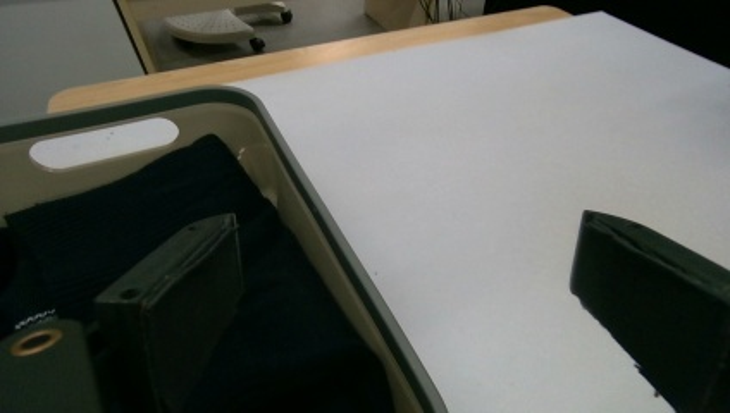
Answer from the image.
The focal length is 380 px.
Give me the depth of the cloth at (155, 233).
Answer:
0.219 m.
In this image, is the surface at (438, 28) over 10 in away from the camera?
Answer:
Yes.
